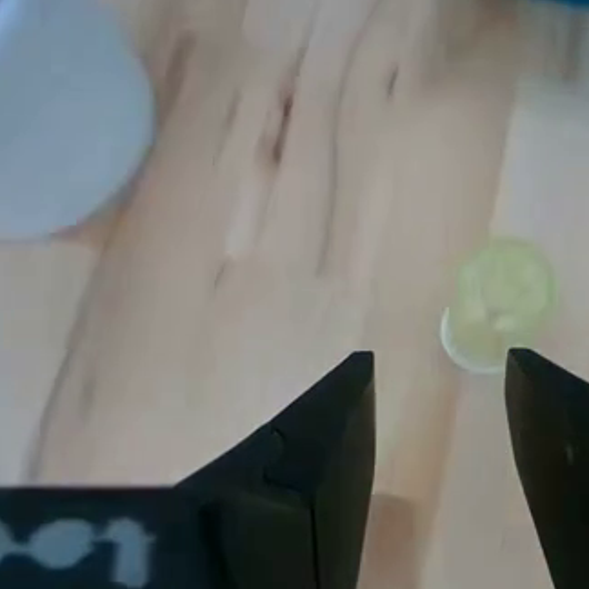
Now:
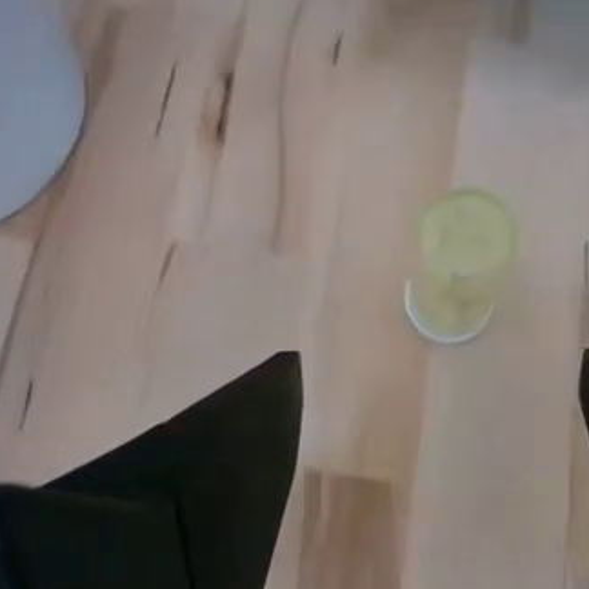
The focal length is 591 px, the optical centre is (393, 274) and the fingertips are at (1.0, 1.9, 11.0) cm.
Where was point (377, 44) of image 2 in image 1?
[431, 79]
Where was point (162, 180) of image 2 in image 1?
[220, 199]
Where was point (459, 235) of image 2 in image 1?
[498, 280]
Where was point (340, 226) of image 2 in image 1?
[384, 254]
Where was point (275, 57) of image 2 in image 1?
[332, 86]
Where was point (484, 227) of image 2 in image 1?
[524, 275]
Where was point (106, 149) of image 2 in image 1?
[170, 166]
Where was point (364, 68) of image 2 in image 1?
[417, 101]
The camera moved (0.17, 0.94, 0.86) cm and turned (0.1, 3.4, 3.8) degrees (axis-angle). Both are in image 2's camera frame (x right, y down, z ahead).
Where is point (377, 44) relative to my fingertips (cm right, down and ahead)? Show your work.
In image 1: (431, 79)
Lens distortion: small
With the camera's turn undone = (431, 79) rotated by (-0.1, -3.4, -3.8) degrees = (383, 79)
Disparity in y = 79 - 44 = 35 px
Pixels from centre = 79 - 274 = -195 px
Depth = (focal length × move down - pixels from centre × move ahead) / disparity = (591 × 0.94 - (-195) × 0.86) / 35 = (555.54 - (-167.7)) / 35 = 723.24 / 35 = 20.7 cm
Right of the camera = (x - centre x) × depth / focal length = (377 - 393) × 20.7 / 591 = -0.6 cm
Down from the camera = (y - centre y) × depth / focal length = (44 - 274) × 20.7 / 591 = -8.1 cm
From the fingertips = (right, down, depth) - fingertips = (-0.6, -8.1, 20.7) - (1.0, 1.9, 11.0) = (-1.6, -10.0, 9.7) cm
Between the fingers? no
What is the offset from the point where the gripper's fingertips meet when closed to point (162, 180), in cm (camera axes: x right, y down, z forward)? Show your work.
In image 1: (220, 199)
Lens distortion: small
With the camera's turn undone = (220, 199) rotated by (-0.1, -3.4, -3.8) degrees = (177, 212)
Disparity in y = 212 - 180 = 32 px
Pixels from centre = 212 - 274 = -62 px
Depth = (focal length × move down - pixels from centre × move ahead) / disparity = (591 × 0.94 - (-62) × 0.86) / 32 = (555.54 - (-53.32)) / 32 = 608.86 / 32 = 19.0 cm
Right of the camera = (x - centre x) × depth / focal length = (162 - 393) × 19.0 / 591 = -7.4 cm
Down from the camera = (y - centre y) × depth / focal length = (180 - 274) × 19.0 / 591 = -3.0 cm
From the fingertips = (right, down, depth) - fingertips = (-7.4, -3.0, 19.0) - (1.0, 1.9, 11.0) = (-8.4, -4.9, 8.0) cm
Between the fingers? no
